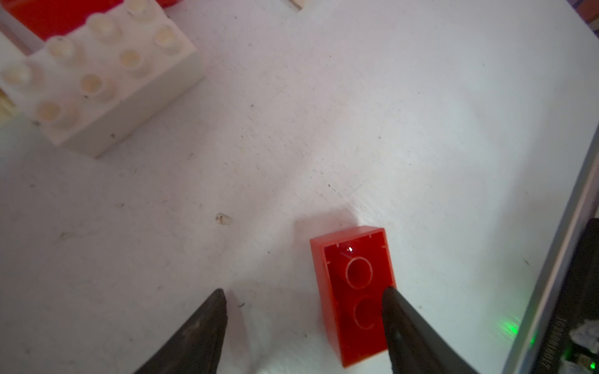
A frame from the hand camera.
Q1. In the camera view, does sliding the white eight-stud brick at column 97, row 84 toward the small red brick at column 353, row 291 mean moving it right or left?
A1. right

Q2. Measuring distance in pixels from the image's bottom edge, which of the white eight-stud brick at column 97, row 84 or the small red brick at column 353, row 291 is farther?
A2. the white eight-stud brick

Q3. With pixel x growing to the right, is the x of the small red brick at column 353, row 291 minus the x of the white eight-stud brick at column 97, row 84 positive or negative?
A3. positive

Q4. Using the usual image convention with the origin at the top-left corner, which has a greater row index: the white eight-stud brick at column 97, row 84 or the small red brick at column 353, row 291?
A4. the small red brick

